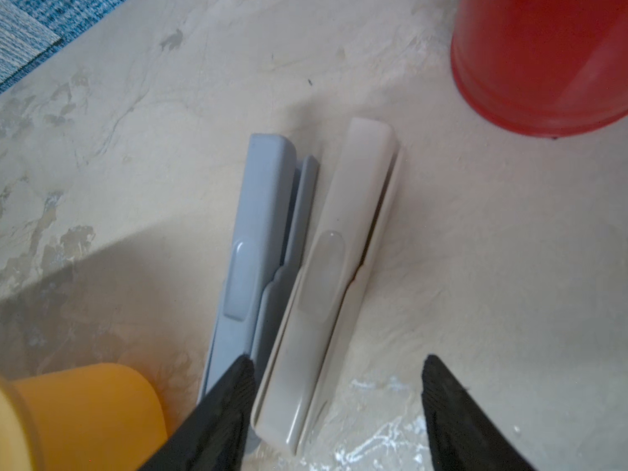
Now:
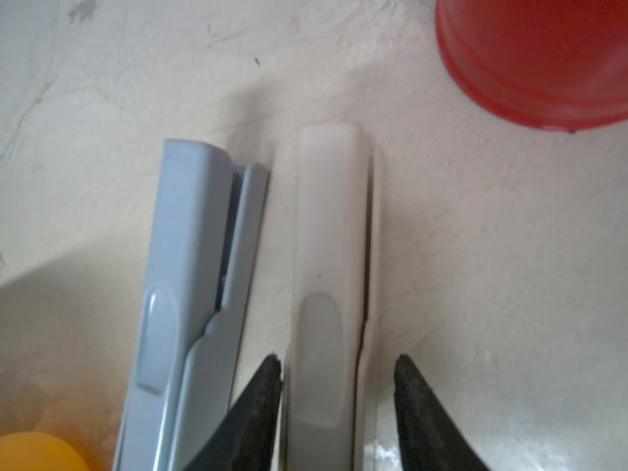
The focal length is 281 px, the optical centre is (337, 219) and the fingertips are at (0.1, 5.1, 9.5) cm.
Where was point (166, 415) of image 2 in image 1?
[246, 337]
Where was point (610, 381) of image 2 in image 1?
[583, 328]
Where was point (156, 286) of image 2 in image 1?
[242, 240]
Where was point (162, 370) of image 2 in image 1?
[243, 304]
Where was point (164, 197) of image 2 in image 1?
[249, 176]
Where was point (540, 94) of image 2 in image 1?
[530, 107]
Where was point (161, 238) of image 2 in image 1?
[245, 205]
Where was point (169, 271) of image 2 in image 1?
[253, 229]
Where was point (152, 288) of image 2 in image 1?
[239, 241]
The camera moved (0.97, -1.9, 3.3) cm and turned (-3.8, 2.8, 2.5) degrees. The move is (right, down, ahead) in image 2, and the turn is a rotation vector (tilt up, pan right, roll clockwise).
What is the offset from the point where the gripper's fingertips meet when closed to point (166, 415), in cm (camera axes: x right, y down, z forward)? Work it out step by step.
Match in image 1: (246, 337)
Lens distortion: small
Without the rotation = (246, 337) rotated by (3.8, -2.8, -2.5) degrees = (238, 321)
Shift in y = 321 − 415 = -94 px
Pixels from centre = 321 − 219 = 102 px
Depth = (focal length × move down − pixels from centre × move ahead) / shift = (281 × (-1.9) − 102 × 3.3) / (-94) = (-533.9 − 336.6) / (-94) = -870.5 / (-94) = 9.3 cm
Right of the camera ≈ -5.7 cm
Down from the camera ≈ 6.1 cm
Offset = (right, down, depth) − fingertips = (-5.7, 6.1, 9.3) − (0.1, 5.1, 9.5) = (-5.8, 1.0, -0.2) cm
Would closing now pinch that exact spot? no
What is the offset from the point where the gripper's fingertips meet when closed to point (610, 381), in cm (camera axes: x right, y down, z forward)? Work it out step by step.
Match in image 1: (583, 328)
Lens distortion: small
Without the rotation = (583, 328) rotated by (3.8, -2.8, -2.5) degrees = (559, 293)
Shift in y = 293 − 381 = -88 px
Pixels from centre = 293 − 219 = 74 px
Depth = (focal length × move down − pixels from centre × move ahead) / shift = (281 × (-1.9) − 74 × 3.3) / (-88) = (-533.9 − 244.2) / (-88) = -778.1 / (-88) = 8.8 cm
Right of the camera ≈ 8.6 cm
Down from the camera ≈ 4.8 cm
Offset = (right, down, depth) − fingertips = (8.6, 4.8, 8.8) − (0.1, 5.1, 9.5) = (8.5, -0.3, -0.7) cm
Would closing now pinch that exact spot? no
